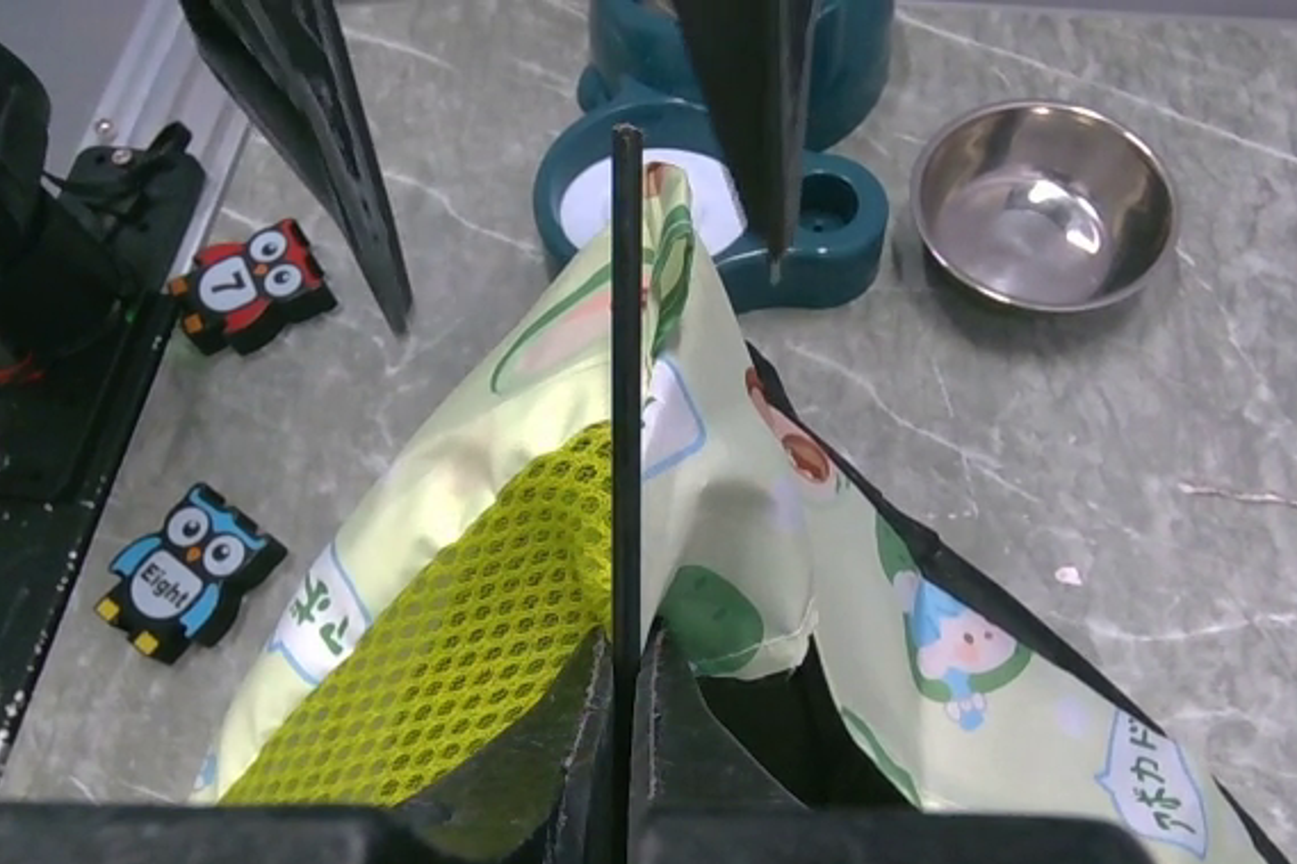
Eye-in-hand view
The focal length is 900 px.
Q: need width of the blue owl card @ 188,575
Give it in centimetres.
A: Around 6.9 centimetres, I'd say.
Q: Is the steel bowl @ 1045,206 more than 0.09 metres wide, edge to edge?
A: yes
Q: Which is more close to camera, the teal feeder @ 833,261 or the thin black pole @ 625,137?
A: The thin black pole, I think.
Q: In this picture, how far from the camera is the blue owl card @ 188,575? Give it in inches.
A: 14.9 inches, roughly.
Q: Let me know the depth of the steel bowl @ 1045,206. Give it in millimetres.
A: The steel bowl @ 1045,206 sits about 434 millimetres away.
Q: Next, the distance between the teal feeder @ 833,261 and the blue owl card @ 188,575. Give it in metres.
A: Best guess: 0.313 metres.
